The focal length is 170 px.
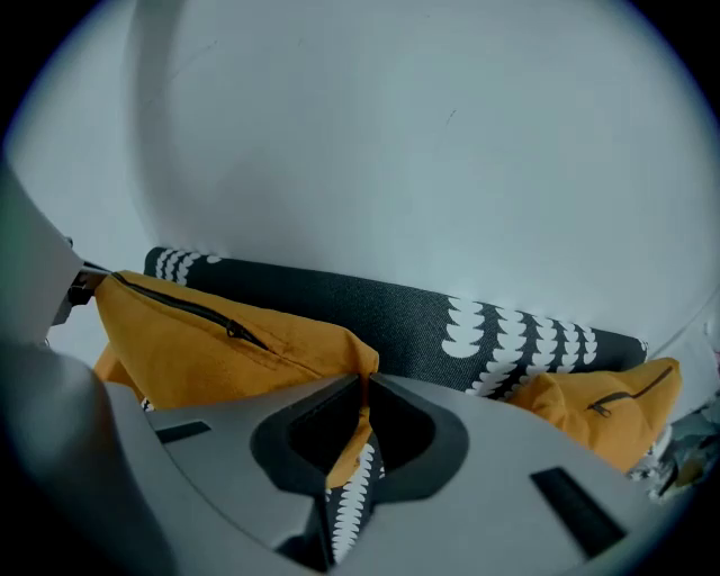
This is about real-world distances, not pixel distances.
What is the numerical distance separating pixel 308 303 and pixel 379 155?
6.15 inches

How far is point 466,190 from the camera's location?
108mm

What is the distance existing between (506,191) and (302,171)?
16.7 cm

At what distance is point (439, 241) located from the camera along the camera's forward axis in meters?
0.14

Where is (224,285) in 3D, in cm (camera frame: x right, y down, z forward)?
(-19.6, -0.5, 20.2)

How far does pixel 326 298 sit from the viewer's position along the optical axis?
0.603 feet

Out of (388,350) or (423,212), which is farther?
(388,350)

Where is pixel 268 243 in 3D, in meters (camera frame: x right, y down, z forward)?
(-0.115, -0.055, 0.187)

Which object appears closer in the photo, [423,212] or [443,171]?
[443,171]

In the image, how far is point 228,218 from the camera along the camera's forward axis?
17.0 cm

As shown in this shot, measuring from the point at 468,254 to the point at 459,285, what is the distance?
0.04 metres

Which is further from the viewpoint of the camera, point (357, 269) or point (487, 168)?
point (357, 269)

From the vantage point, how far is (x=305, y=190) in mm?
135

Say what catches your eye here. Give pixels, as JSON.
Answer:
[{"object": "cushion", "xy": [215, 338]}]

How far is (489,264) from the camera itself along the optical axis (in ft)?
0.47

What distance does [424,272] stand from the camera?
0.17 metres

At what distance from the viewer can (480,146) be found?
0.08m

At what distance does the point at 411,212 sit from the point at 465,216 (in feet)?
0.15
